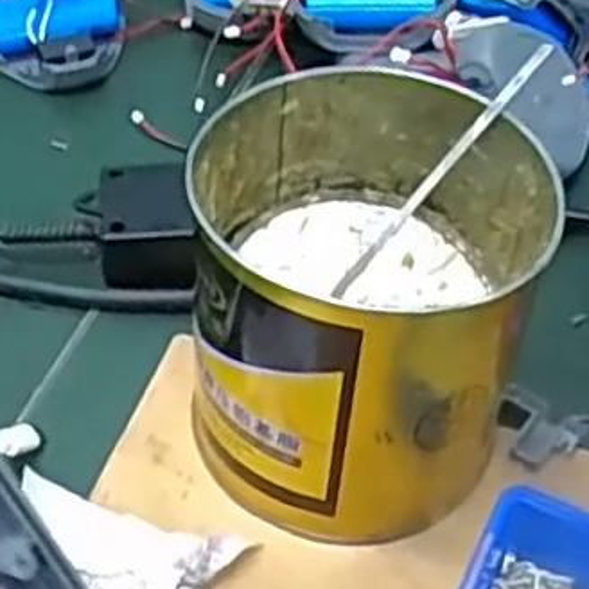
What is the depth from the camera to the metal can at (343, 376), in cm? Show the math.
Opposite edges: (373, 65), (373, 543)
Actual span parallel to the image plane ≈ 17.5 cm
Span in the image = 543 - 65 = 478 px
Focal length ≈ 1140 px
Distance = focal length × actual span / span in the image = 1140 × 17.5 / 478 = 41.7 cm
